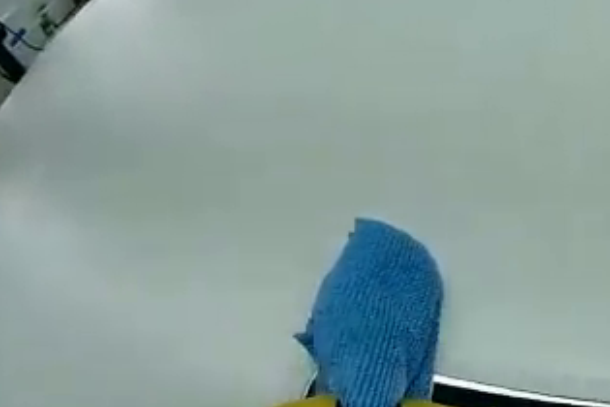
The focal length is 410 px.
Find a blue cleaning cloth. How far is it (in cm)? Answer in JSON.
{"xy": [372, 326], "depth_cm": 10.2}
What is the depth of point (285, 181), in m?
0.195
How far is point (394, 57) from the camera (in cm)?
22.2
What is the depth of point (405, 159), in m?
0.183
